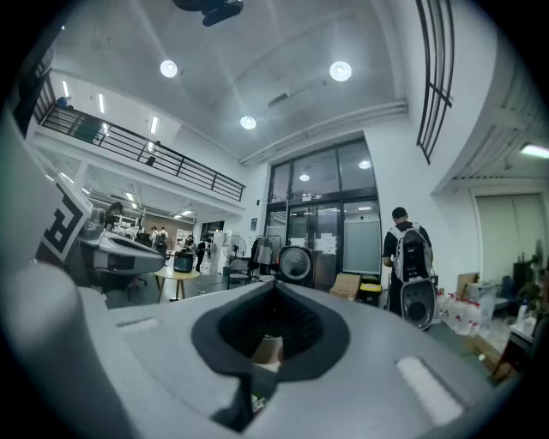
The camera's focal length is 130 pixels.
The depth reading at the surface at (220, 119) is 11.0 ft.
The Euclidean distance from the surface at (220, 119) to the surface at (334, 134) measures 11.7 ft.
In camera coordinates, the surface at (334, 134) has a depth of 10.7 ft.
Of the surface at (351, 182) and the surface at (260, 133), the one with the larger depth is the surface at (260, 133).
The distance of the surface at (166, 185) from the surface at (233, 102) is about 9.9 ft.
